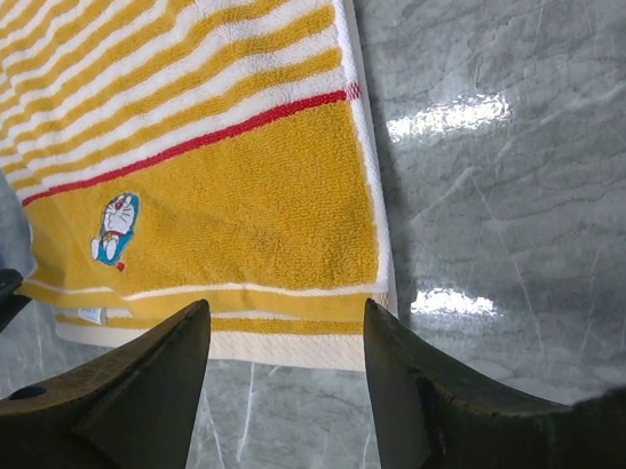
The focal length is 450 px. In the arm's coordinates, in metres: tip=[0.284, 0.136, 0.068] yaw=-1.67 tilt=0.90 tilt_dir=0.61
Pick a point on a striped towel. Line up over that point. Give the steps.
Striped towel: pixel (185, 153)
Going straight down, the gripper lands at: (362, 281)
Error right in the picture ≈ -0.105 m
Error up in the picture ≈ 0.050 m
Picture right, in the arm's axes = (cos(yaw), sin(yaw)) = (cos(-1.67), sin(-1.67)) = (-0.099, -0.995)
Picture up, in the arm's axes = (-sin(yaw), cos(yaw)) = (0.995, -0.099)
Move = error right * picture right + error up * picture up = -0.105 * (-0.099, -0.995) + 0.050 * (0.995, -0.099) = (0.060, 0.100) m
Goal = tip + move = (0.284, 0.136) + (0.060, 0.100) = (0.344, 0.236) m
Length of the move = sqrt(0.060^2 + 0.100^2) = 0.117 m
Lined up to begin with (within 0.02 m)? 0.117 >= 0.02, so no
